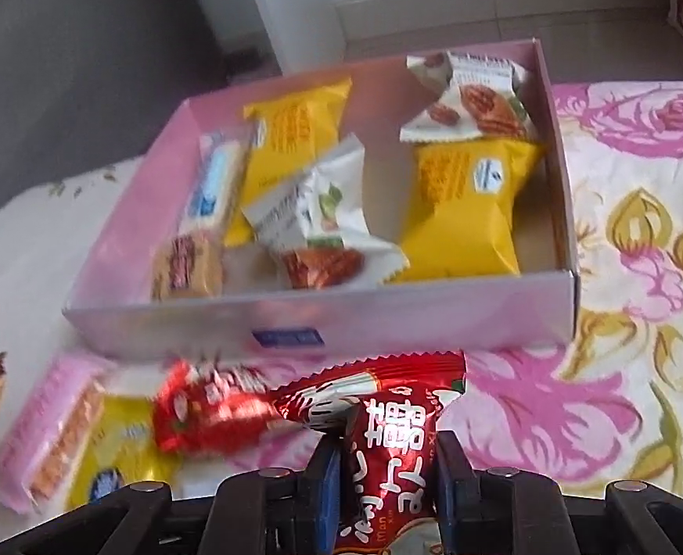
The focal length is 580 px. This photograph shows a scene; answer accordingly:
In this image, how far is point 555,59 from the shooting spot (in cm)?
96.5

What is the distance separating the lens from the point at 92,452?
25.1cm

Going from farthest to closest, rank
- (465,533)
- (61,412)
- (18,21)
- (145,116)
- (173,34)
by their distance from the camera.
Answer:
(173,34)
(145,116)
(18,21)
(61,412)
(465,533)

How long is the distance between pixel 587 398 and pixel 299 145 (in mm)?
195

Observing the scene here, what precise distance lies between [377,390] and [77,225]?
363 mm

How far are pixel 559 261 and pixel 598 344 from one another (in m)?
0.04

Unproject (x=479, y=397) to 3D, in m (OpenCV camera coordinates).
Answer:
(0.056, 0.049, 0.232)

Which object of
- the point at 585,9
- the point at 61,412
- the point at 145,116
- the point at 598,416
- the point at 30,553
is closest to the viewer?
the point at 30,553

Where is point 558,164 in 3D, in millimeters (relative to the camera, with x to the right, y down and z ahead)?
(95, -51, 243)

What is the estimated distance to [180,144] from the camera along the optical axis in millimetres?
395

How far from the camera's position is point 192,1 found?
41.13 inches

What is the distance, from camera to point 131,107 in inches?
33.74

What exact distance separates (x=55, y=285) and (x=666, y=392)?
0.38 m

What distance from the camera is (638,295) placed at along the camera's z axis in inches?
9.44

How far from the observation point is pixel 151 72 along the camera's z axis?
90.8 centimetres

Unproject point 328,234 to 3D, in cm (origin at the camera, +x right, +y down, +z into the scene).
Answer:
(-0.5, -1.8, 24.9)

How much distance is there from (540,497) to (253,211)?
0.801 feet

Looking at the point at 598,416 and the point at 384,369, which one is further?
the point at 598,416

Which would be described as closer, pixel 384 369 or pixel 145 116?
pixel 384 369

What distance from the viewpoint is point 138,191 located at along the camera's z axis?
349 millimetres

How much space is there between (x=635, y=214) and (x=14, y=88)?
0.69 metres

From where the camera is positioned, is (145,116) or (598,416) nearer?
(598,416)

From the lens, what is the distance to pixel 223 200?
1.129ft
